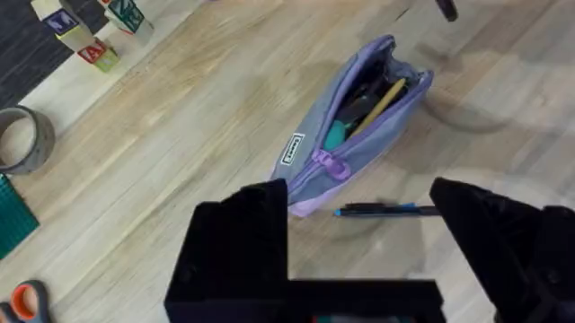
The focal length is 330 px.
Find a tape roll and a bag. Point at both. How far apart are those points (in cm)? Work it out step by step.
Tape roll: pixel (27, 165), depth ≈ 43.9 cm
Bag: pixel (316, 170), depth ≈ 33.0 cm
Gap across the image ≈ 37.8 cm
Depth gap = 43.9 − 33.0 = 10.9 cm
Total distance = √(gap across the image² + depth gap²) = √(37.8² + 10.9²) = 39.3 cm
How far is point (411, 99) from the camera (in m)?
0.328
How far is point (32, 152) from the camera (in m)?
0.435
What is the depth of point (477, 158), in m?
0.401
